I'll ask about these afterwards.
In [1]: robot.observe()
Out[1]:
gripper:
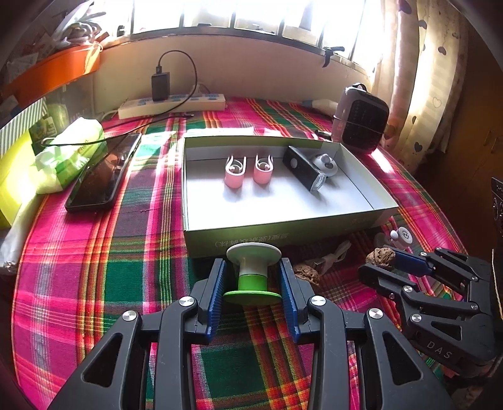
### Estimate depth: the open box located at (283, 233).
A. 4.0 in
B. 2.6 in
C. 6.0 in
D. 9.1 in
C

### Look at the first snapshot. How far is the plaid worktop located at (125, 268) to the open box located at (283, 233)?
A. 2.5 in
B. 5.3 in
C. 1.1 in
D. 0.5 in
B

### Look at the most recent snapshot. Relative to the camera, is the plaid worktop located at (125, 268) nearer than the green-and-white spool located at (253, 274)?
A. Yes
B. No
B

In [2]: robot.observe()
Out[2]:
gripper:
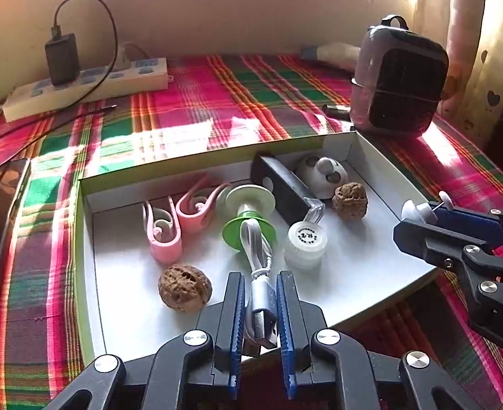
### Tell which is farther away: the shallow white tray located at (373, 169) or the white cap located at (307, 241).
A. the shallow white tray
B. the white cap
A

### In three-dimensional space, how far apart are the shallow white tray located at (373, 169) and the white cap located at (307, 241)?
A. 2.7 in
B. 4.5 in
B

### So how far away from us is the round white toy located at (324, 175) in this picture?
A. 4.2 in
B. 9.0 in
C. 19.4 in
B

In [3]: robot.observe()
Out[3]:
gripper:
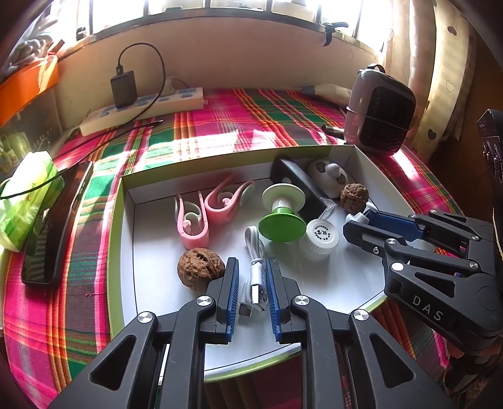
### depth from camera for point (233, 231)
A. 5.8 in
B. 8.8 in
A

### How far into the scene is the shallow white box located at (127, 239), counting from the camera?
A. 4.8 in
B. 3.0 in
A

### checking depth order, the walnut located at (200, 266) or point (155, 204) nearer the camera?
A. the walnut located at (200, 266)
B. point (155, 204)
A

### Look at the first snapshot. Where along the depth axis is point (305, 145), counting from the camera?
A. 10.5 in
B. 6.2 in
A

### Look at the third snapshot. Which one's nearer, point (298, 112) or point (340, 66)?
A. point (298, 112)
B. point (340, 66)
A

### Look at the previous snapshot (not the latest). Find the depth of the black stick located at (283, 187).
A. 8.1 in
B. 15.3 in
A

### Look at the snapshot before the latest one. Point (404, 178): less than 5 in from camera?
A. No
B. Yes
A

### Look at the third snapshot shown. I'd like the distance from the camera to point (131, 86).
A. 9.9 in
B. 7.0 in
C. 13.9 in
A

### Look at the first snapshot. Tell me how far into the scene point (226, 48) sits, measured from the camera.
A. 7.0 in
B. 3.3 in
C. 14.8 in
C

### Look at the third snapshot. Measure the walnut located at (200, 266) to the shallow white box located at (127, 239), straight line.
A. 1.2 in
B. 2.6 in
B

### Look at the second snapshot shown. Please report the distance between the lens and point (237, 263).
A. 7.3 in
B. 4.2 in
A

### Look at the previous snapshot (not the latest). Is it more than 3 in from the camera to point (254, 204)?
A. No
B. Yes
B

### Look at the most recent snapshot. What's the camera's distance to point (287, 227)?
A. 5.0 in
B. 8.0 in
A

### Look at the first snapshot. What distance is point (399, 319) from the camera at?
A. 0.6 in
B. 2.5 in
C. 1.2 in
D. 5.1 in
D

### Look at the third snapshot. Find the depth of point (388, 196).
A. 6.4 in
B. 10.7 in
A

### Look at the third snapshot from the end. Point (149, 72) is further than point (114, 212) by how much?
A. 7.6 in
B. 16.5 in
A

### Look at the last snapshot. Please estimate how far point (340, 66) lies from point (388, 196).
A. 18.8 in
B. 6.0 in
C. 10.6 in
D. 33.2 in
A

